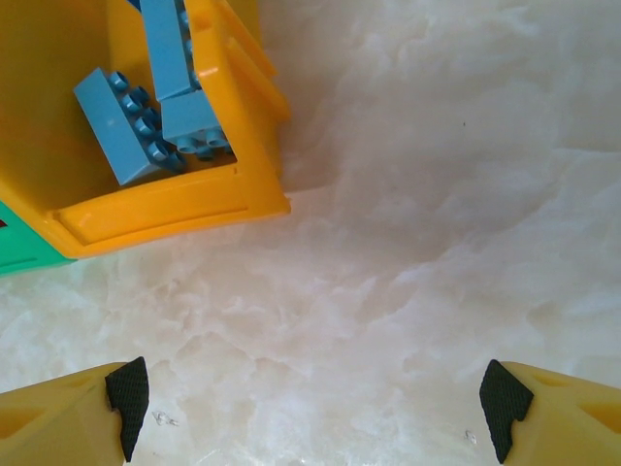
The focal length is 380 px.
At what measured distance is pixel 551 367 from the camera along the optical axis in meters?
0.150

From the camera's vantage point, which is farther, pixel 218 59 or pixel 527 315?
pixel 527 315

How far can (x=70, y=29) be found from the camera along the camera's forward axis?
209 mm

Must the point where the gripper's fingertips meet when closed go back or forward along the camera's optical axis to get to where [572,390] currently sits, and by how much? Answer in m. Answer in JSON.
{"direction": "back", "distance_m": 0.020}

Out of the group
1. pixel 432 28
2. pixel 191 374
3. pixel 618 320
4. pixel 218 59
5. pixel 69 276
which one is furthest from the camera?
pixel 69 276

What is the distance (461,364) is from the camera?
160mm

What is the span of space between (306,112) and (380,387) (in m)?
0.137

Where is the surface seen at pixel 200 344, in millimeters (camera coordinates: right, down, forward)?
(-58, 56, 200)

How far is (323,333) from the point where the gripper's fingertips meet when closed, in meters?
0.087

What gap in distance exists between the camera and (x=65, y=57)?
7.97 inches

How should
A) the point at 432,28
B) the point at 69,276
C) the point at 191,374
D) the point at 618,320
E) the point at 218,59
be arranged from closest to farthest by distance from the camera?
1. the point at 218,59
2. the point at 618,320
3. the point at 432,28
4. the point at 191,374
5. the point at 69,276

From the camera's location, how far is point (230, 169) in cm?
15.2

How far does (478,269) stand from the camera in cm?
16.1

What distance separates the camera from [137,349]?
8.38 inches

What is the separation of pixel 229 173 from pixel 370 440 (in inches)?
5.16

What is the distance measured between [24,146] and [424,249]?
0.612ft

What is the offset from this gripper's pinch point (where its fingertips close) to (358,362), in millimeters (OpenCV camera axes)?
(21, 22, 80)

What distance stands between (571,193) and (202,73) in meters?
0.147

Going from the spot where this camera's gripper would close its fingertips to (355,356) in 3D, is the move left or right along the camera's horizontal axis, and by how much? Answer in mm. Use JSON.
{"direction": "right", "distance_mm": 20}

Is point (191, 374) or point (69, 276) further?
point (69, 276)

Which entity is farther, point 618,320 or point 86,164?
point 86,164

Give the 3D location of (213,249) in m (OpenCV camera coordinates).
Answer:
(-0.051, 0.006, 0.203)

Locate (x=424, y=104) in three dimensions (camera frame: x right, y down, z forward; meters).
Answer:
(0.052, -0.061, 0.174)

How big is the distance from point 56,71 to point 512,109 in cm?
22.3

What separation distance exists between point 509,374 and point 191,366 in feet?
0.537

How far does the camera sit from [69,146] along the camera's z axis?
0.637 ft

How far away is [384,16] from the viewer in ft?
0.603
